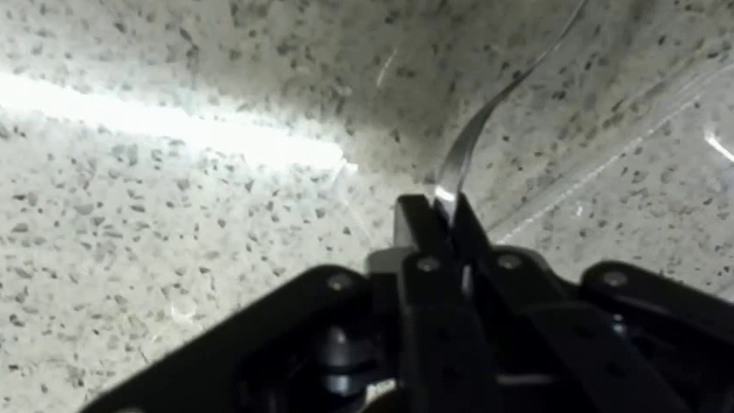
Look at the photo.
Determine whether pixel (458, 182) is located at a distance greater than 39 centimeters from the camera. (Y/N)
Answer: N
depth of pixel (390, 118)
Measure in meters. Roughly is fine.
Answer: 0.19
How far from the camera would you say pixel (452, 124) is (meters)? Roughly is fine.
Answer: 0.20
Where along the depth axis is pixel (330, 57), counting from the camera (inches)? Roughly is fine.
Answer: 7
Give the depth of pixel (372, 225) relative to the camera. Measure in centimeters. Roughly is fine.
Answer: 21
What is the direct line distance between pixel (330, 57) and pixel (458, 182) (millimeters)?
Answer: 57
